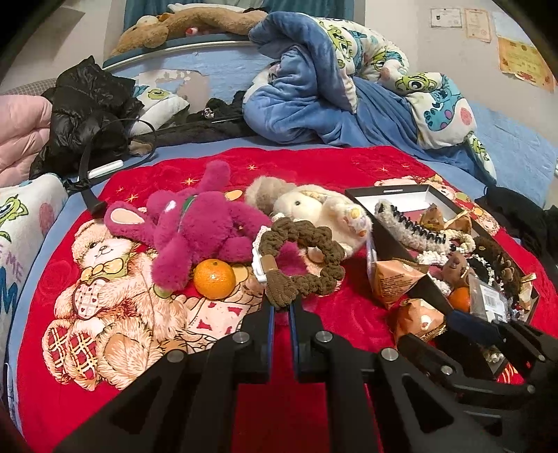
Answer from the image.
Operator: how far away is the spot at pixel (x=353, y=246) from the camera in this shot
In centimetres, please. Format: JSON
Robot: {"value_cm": 20.3}
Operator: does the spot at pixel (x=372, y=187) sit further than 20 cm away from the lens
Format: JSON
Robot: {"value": true}
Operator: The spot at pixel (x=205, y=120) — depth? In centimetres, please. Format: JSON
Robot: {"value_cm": 71.7}
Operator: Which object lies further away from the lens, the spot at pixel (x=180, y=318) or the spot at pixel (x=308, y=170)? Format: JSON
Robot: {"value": "spot at pixel (x=308, y=170)"}
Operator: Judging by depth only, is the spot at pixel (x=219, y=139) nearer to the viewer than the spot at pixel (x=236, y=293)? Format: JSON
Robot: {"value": false}
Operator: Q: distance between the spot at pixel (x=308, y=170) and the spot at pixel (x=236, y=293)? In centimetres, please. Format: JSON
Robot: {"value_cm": 34.1}
